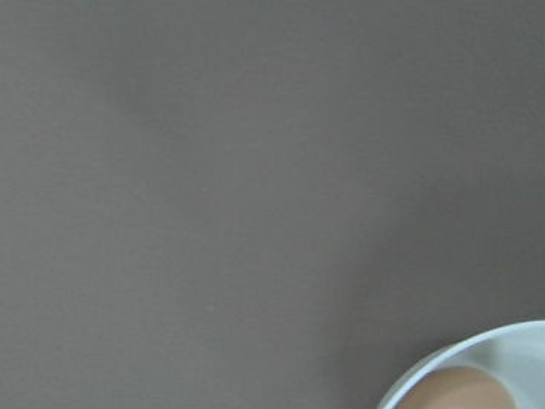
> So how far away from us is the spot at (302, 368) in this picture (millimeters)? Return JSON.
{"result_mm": 240}
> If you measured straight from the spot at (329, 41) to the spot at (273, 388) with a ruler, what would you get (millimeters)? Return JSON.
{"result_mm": 121}
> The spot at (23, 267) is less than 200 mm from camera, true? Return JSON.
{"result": false}
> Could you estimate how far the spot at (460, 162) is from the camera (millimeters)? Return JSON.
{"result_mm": 245}
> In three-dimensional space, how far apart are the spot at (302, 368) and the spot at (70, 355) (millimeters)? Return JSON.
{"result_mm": 79}
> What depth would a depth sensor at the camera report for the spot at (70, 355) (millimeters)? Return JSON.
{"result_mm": 237}
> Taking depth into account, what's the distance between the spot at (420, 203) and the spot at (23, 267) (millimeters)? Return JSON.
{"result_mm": 137}
